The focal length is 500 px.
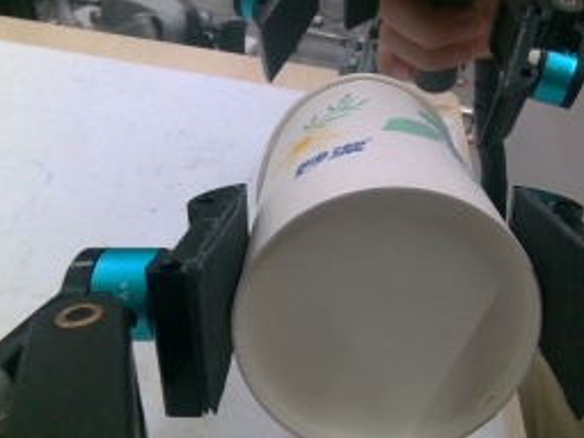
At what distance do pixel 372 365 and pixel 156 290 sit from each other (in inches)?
1.49

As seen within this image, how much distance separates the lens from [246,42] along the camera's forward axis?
6.887 feet

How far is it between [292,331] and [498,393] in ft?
0.124

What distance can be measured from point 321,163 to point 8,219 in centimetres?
30.1

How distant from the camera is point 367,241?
7.7 centimetres

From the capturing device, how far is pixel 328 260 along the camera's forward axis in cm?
7.8

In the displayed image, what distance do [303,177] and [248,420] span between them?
0.177m

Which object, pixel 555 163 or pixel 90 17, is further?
pixel 90 17

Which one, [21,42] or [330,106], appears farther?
[21,42]

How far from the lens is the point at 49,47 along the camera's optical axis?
0.575 metres

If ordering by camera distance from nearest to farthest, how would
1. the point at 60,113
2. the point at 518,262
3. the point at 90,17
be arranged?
the point at 518,262 < the point at 60,113 < the point at 90,17

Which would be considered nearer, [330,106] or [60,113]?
[330,106]

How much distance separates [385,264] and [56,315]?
0.154 feet

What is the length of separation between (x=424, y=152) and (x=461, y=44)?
6.36 inches

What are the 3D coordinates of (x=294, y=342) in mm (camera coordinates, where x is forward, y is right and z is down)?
(84, 1, 21)

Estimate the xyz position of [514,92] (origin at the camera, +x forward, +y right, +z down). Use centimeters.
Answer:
(13.9, 6.5, -3.7)

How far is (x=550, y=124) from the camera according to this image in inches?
78.84

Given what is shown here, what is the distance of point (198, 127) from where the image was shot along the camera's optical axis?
43.6cm

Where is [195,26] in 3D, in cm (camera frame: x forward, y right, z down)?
(193.6, -36.3, -73.7)

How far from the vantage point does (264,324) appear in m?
0.083

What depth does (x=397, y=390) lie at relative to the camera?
0.282ft

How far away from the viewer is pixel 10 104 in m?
0.440

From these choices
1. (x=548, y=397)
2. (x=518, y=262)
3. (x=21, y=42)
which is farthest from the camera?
(x=21, y=42)
